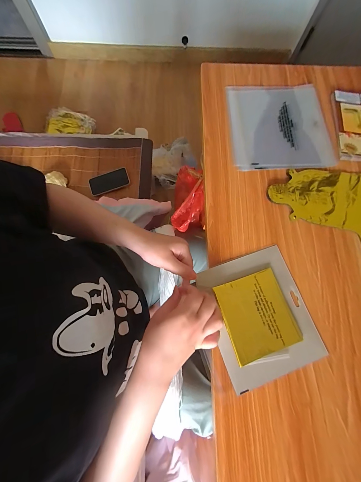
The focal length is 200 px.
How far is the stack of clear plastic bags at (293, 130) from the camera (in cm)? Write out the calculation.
Edge pixels: (230, 127), (327, 128)
Real size ≈ 20.3 cm
Size in pixels = √((327 - 230)² + (128 - 127)²) = 97 px
Distance = focal length × real size / size in pixels = 200 × 20.3 / 97 = 41.9 cm
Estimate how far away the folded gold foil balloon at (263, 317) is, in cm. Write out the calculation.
Edge pixels: (244, 277), (272, 354)
Real size ≈ 13.4 cm
Size in pixels = √((272 - 244)² + (354 - 277)²) = 82 px
Distance = focal length × real size / size in pixels = 200 × 13.4 / 82 = 32.7 cm
